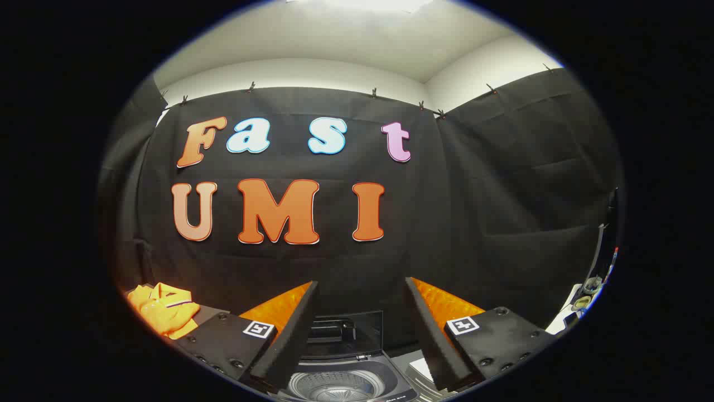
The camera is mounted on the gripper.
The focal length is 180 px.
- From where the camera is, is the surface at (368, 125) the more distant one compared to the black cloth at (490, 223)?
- Yes
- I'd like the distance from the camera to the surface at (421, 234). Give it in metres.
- Approximately 0.959 m
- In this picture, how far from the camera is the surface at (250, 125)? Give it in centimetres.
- Approximately 75.8 cm
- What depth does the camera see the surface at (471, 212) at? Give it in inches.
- Approximately 37.6 in
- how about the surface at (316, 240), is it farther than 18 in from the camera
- Yes
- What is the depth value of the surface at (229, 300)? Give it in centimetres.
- Approximately 60.1 cm
